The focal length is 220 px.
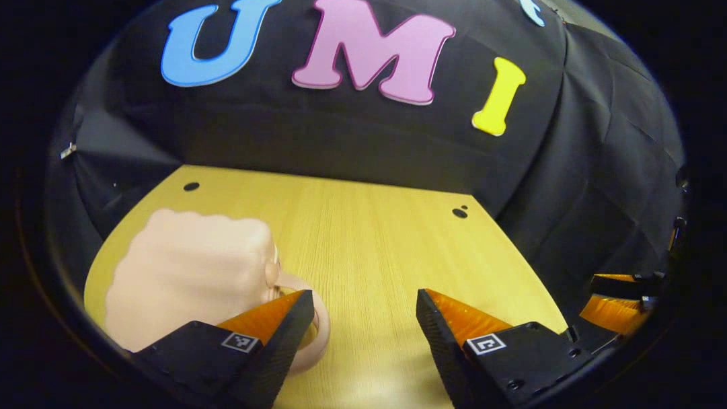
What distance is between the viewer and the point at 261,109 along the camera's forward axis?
18.13 inches

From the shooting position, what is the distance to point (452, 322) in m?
0.090

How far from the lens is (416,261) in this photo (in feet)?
1.529

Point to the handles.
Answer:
[322,325]

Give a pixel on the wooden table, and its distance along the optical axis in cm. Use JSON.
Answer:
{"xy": [374, 254], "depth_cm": 46.5}

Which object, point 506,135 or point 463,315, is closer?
point 463,315

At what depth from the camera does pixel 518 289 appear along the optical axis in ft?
1.399

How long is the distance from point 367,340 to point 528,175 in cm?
91.2

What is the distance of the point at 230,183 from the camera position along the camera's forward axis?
1.783 feet

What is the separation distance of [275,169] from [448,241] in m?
0.542

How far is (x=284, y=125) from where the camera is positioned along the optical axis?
19.94 inches

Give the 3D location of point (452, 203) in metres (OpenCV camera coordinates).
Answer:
(0.311, -0.002, 0.718)

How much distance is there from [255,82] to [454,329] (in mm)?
602

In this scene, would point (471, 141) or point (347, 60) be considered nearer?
point (347, 60)

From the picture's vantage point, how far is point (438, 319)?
0.096 meters

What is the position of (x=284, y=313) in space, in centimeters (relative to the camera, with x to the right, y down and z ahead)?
(-4.6, 7.1, 10.4)

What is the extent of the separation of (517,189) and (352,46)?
881 mm

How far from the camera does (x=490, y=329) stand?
75mm

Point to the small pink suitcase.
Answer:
[189,274]

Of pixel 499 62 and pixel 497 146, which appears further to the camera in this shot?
pixel 497 146
